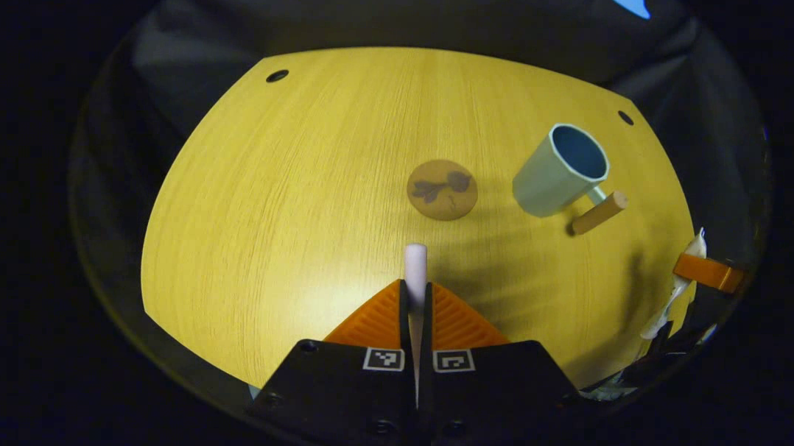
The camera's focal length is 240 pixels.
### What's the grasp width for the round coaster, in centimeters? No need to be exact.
Probably around 9 centimeters.

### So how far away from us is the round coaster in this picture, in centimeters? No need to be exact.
About 28 centimeters.

